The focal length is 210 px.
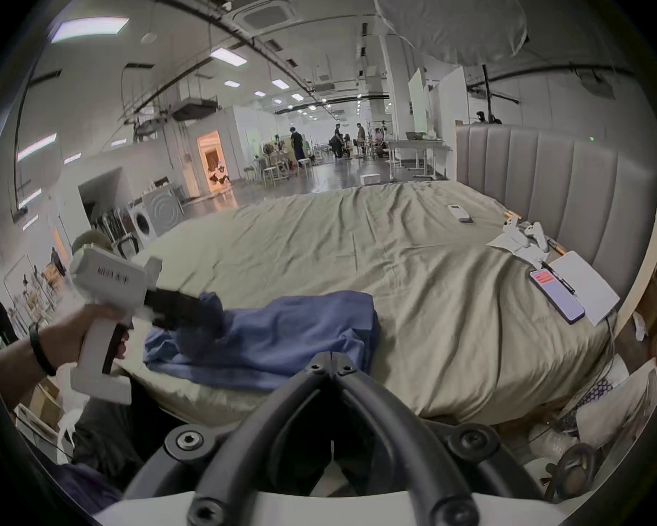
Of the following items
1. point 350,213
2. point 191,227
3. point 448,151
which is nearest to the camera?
point 350,213

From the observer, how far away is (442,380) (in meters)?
0.21

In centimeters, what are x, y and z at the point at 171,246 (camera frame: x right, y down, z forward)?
(-78.8, -8.5, 84.4)

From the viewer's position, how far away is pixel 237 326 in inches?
11.50

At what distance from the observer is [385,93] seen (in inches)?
220.57

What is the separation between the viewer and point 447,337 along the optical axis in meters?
0.27

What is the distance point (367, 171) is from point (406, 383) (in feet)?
16.51

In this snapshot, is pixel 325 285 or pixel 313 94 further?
pixel 313 94

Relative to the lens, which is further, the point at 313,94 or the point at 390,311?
the point at 313,94

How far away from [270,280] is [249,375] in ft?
0.80

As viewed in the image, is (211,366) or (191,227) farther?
(191,227)

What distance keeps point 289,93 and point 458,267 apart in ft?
27.70

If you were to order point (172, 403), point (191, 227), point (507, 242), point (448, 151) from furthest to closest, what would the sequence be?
point (448, 151) > point (191, 227) > point (507, 242) > point (172, 403)

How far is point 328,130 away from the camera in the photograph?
644.2 centimetres

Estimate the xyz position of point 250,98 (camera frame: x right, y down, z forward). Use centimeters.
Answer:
(-292.4, -610.8, 575.3)

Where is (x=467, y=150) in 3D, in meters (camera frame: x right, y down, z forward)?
(0.732, -0.602, 0.824)

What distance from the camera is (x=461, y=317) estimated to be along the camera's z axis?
11.24 inches

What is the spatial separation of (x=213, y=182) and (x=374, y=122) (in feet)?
20.54

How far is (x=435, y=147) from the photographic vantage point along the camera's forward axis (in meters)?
2.80

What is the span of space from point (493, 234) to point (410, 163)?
5.44m

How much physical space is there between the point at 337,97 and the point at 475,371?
850.5cm

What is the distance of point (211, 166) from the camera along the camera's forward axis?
646.0 cm

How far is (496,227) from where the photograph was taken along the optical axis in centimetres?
51.9
